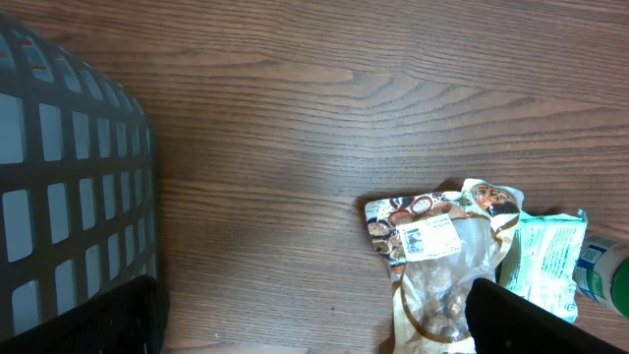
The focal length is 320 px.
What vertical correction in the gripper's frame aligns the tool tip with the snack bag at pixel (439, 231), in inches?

down: 3.8

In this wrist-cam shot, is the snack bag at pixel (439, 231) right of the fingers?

Yes.

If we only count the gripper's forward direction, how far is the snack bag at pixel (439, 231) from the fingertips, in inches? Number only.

6.6

